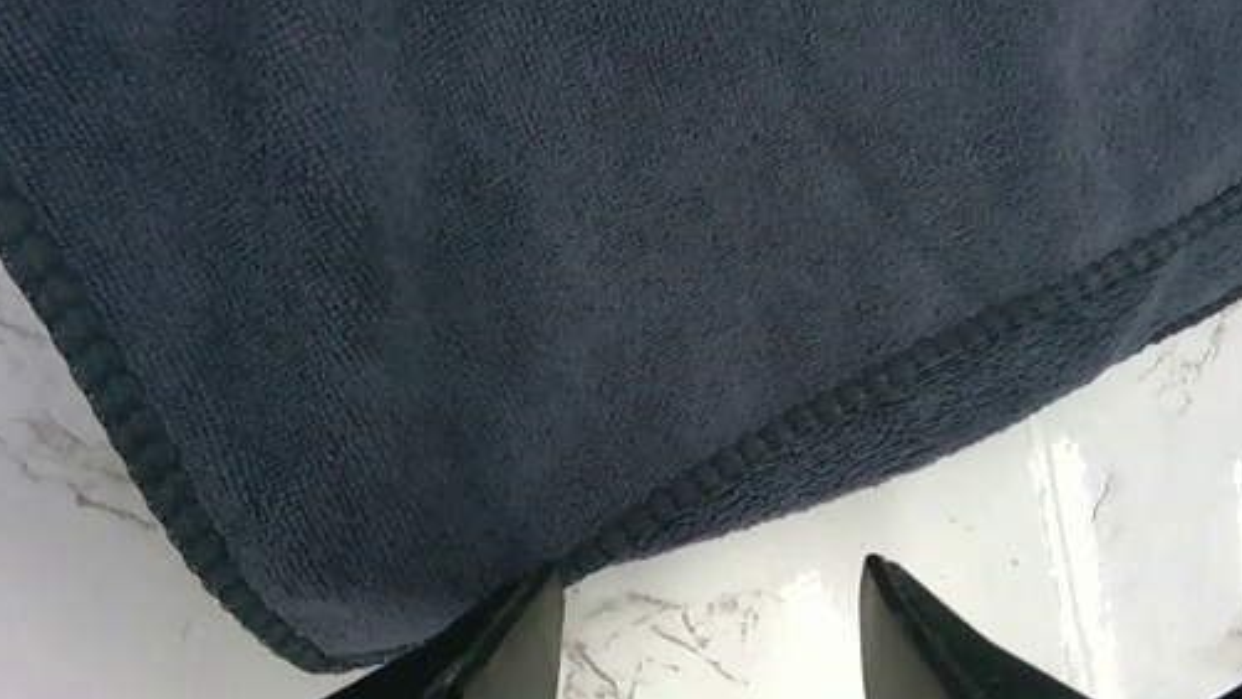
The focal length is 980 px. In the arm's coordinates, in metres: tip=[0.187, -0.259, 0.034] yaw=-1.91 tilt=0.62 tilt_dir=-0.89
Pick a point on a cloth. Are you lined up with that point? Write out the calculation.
Cloth: pixel (467, 229)
Spot straight below the gripper: (674, 548)
Error right in the image ≈ -0.030 m
Error up in the image ≈ 0.054 m
Image right, in the arm's axes = (cos(yaw), sin(yaw)) = (cos(-1.91), sin(-1.91)) = (-0.333, -0.943)
Image up, in the arm's axes = (-sin(yaw), cos(yaw)) = (0.943, -0.333)
Move = error right · image right + error up · image up = -0.030 · (-0.333, -0.943) + 0.054 · (0.943, -0.333) = (0.061, 0.010) m
Goal = tip + move = (0.187, -0.259) + (0.061, 0.010) = (0.248, -0.249) m
Length of the move = √(0.061² + 0.010²) = 0.062 m
Lined up (within 0.02 m)? 0.062 ≥ 0.02, so no
